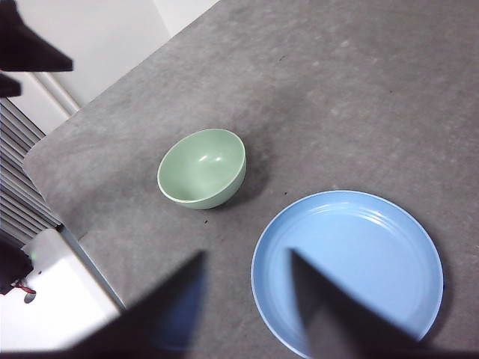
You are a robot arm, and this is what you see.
<question>Does the blue plate at (364,242) come before or after the image centre in a left-to-right scan?</question>
<answer>After</answer>
<question>If one sentence says the blue plate at (364,242) is not left of centre and another says the blue plate at (364,242) is not right of centre, which sentence is correct, the first or the second?</question>
<answer>The first</answer>
